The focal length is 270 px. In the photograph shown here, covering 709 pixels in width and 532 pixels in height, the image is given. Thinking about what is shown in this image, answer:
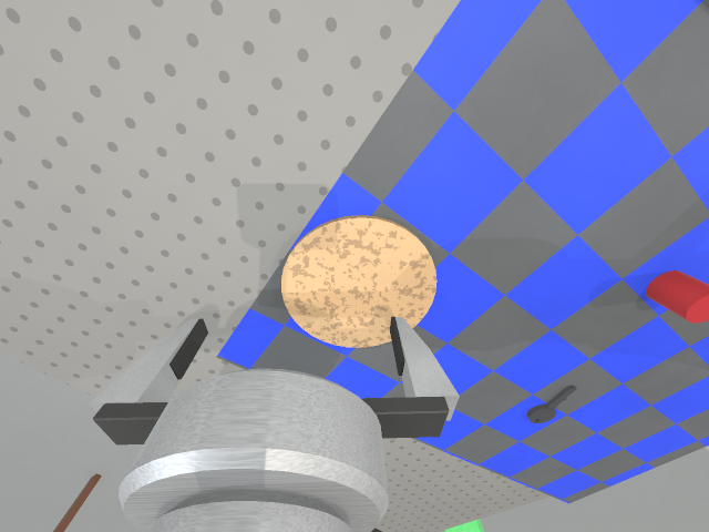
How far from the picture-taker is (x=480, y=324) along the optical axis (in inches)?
6.93

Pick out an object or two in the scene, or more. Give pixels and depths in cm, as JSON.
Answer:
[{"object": "cap", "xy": [681, 295], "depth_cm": 14.9}, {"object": "key", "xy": [548, 409], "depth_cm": 21.9}, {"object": "coaster", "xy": [358, 280], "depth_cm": 15.2}]

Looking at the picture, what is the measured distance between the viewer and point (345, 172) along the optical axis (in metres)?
0.127

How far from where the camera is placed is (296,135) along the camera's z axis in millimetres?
119

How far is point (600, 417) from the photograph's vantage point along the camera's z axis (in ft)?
0.765

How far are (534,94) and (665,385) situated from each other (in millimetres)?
261

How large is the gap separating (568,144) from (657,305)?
0.445ft

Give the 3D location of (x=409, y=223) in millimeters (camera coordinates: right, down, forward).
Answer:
(29, -22, 140)

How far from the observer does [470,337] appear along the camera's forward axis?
0.596 ft

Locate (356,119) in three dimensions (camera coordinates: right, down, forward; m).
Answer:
(0.001, -0.064, 0.116)

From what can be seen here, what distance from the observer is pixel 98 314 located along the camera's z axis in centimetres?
16.3

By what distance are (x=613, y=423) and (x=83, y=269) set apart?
1.364 feet

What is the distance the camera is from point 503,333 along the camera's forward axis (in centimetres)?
18.1

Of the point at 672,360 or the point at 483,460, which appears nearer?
the point at 672,360

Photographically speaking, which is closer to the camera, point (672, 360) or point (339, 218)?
point (339, 218)

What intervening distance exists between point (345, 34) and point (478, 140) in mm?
70

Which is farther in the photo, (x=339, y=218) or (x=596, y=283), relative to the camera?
(x=596, y=283)

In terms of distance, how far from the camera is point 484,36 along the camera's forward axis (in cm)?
10.4
